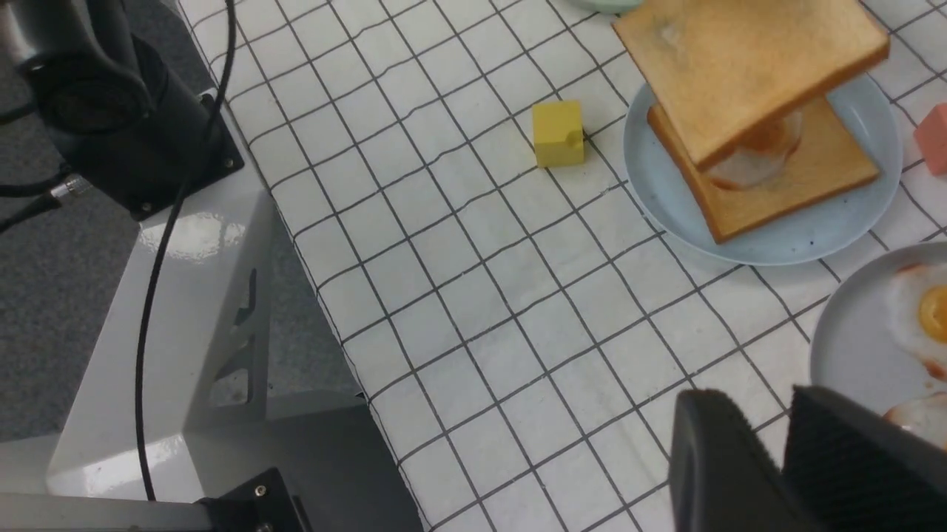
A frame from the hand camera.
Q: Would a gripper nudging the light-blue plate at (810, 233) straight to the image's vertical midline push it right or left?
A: left
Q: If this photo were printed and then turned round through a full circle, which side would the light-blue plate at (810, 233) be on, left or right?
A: right
